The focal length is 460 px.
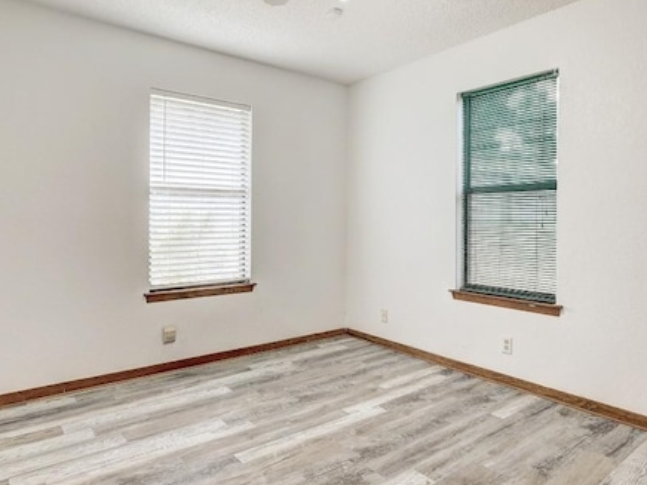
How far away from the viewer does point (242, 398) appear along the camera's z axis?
125 inches

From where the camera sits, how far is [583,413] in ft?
9.01

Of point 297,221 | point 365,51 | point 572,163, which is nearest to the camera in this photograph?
point 572,163

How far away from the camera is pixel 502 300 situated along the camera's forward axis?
327 centimetres

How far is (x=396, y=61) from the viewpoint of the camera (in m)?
3.97

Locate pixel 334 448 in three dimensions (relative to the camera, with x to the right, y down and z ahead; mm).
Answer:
(68, 1087, 2451)

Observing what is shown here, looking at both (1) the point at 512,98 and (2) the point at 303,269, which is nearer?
(1) the point at 512,98

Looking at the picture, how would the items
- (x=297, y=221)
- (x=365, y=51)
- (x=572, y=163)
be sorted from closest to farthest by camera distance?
1. (x=572, y=163)
2. (x=365, y=51)
3. (x=297, y=221)

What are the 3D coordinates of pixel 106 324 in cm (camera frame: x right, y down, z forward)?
(-156, 59, 349)

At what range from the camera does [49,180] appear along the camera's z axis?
3.22 m

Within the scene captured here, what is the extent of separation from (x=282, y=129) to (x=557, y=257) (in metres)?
2.63

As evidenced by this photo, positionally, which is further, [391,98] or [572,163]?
[391,98]

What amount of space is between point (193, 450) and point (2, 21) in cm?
286

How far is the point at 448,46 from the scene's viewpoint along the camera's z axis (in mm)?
3584

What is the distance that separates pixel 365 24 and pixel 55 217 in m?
2.51

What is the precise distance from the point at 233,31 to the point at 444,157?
1.90 metres

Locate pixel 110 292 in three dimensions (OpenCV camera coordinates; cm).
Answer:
(-153, 36, 350)

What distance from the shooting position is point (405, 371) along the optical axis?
3608 millimetres

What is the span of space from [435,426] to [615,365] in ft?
3.82

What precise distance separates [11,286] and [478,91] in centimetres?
352

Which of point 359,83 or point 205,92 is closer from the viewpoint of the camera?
point 205,92

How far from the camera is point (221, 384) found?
11.3ft

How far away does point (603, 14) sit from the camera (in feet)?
8.63
